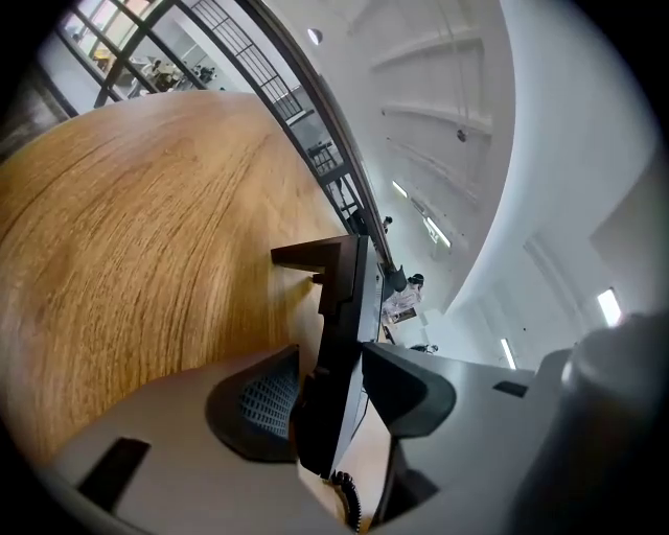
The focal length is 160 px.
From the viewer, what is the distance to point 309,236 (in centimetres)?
30.7

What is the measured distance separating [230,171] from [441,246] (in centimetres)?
572.8

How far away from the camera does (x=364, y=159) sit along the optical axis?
19.290ft

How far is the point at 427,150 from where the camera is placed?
3398 mm

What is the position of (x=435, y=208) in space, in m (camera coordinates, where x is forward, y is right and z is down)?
(4.302, 3.234, -1.876)

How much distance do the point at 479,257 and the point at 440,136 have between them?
3.184 meters

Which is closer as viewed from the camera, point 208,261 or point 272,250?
point 208,261

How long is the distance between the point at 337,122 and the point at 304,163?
26.3 centimetres

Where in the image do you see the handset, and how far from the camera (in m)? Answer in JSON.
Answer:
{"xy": [342, 288], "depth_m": 0.114}

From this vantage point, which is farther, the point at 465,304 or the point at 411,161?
the point at 411,161

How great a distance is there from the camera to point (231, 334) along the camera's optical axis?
88 millimetres

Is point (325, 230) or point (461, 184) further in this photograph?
point (461, 184)

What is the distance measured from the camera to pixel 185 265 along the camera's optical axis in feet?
0.245

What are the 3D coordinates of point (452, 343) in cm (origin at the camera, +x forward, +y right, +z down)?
(359.2, 337.4, 214.8)

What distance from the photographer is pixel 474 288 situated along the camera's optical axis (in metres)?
2.769

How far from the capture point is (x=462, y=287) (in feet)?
8.051

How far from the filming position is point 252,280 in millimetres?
125

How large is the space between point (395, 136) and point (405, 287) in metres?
5.750
